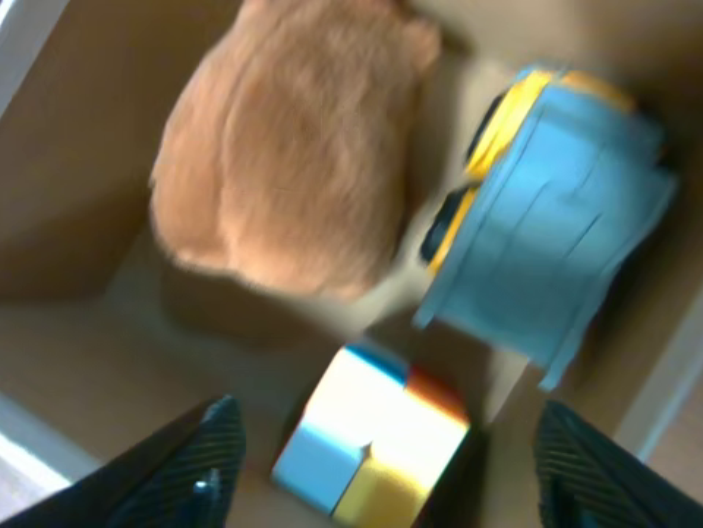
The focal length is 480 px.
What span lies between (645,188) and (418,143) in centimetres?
10.3

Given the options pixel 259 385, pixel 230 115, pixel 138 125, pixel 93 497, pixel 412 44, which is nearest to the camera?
pixel 93 497

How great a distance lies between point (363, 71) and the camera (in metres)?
0.135

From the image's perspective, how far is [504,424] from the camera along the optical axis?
0.184 m

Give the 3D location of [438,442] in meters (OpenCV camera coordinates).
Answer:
(0.027, 0.055, 0.145)

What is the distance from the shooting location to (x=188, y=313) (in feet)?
0.715

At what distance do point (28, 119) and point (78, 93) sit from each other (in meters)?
0.017

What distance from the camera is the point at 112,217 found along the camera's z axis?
0.197 metres

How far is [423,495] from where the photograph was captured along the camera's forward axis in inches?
5.65

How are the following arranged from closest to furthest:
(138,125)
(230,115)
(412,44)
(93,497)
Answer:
(93,497) < (230,115) < (412,44) < (138,125)

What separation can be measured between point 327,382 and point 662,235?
0.364ft

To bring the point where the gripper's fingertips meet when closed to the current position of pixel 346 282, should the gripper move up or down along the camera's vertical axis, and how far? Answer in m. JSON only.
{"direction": "up", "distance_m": 0.029}

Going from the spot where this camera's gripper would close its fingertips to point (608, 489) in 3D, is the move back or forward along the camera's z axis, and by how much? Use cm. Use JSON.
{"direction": "back", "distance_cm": 3.2}

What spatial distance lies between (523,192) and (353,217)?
0.048 m

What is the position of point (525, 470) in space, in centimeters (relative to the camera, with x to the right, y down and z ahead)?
(5.4, 6.5, 14.5)

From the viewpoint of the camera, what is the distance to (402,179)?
0.497 ft

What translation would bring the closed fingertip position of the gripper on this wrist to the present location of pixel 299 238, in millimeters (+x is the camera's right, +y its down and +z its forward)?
(-20, -42, 41)

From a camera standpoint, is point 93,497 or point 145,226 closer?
point 93,497

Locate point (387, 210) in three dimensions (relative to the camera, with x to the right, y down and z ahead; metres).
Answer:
(0.011, -0.016, 0.146)

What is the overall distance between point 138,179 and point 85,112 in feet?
0.149

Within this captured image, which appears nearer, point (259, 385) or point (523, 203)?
point (523, 203)

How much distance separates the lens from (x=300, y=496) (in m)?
0.152

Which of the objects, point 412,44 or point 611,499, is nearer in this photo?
point 611,499

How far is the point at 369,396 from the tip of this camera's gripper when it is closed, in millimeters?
53

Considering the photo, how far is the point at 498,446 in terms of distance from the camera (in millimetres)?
179

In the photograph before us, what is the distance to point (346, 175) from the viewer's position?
0.134 meters

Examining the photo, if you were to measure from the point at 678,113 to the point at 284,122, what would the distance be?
13.0cm
